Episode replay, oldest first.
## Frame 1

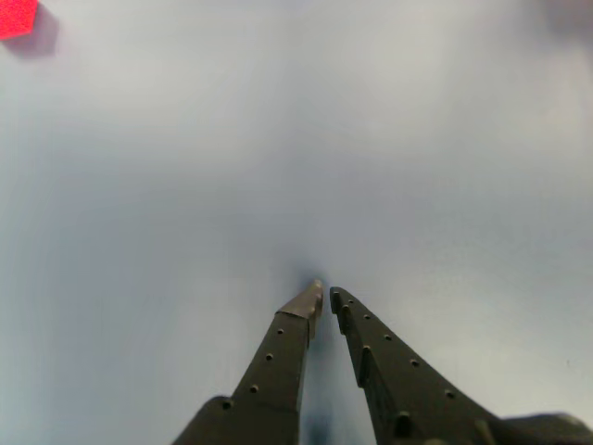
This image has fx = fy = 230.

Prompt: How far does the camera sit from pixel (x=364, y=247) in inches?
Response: 4.9

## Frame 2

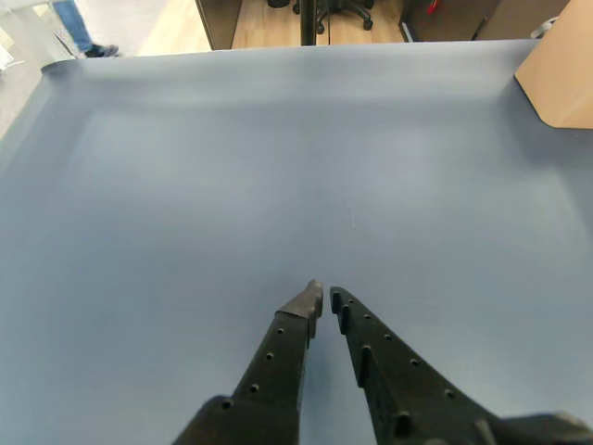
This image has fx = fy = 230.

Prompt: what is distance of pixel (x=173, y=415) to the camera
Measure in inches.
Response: 5.8

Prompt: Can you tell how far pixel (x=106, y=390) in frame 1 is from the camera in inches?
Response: 4.7

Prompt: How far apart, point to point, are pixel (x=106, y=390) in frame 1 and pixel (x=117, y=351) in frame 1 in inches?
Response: 0.8

